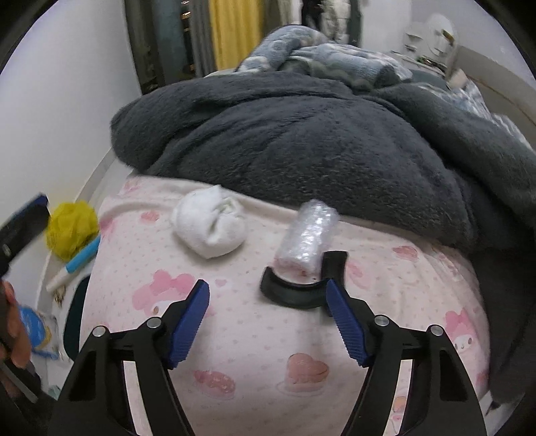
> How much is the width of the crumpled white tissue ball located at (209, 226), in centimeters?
I'd put it at 6.4 centimeters.
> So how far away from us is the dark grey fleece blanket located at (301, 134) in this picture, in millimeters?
Depth: 189 millimeters.
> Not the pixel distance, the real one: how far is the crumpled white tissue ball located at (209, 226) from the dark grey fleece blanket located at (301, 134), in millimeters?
Close to 125 millimeters.
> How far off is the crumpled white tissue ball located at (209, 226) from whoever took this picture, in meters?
The camera is 0.154 meters from the crumpled white tissue ball located at (209, 226).
